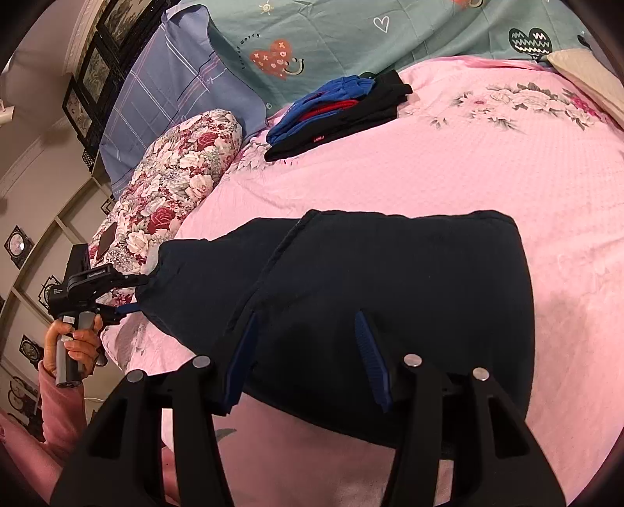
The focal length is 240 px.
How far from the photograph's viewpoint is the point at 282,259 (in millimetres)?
178

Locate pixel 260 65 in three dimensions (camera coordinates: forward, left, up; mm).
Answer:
(568, 152, 593)

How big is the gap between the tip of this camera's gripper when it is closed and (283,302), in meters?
0.030

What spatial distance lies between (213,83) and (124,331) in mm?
785

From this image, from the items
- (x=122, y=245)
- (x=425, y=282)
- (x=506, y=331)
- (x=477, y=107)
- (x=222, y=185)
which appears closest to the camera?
(x=506, y=331)

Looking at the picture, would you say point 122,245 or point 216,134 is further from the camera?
point 216,134

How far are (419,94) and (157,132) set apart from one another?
43.64 inches

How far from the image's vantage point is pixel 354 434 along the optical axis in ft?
0.304

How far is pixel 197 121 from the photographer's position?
0.625m

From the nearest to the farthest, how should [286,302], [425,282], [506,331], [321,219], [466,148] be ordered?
[506,331] → [425,282] → [286,302] → [321,219] → [466,148]

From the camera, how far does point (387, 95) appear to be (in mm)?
349

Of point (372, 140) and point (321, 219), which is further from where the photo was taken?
point (372, 140)

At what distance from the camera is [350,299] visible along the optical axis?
5.20 inches

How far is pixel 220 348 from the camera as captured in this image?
85mm

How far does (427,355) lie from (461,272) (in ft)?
0.154

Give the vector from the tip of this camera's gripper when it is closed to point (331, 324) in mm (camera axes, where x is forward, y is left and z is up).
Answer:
(-2, -11, -2)

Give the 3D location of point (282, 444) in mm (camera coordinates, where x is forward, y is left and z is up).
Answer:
(104, 15, -108)

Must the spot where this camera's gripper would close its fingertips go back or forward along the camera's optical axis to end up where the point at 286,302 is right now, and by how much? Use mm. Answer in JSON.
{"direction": "forward", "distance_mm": 21}

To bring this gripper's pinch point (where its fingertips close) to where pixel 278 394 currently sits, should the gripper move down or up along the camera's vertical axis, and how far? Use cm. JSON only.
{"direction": "down", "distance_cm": 4.5}

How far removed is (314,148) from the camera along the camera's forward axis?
1.385 feet

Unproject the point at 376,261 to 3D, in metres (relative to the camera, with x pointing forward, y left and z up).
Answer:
(0.139, -0.040, -0.004)

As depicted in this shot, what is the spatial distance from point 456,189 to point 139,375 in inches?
10.24

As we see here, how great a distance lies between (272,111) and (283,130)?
1.144ft

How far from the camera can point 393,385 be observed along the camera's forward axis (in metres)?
0.066

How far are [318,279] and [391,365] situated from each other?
8.3 centimetres

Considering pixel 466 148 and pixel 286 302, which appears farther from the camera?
pixel 466 148

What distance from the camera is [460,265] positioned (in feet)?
0.363
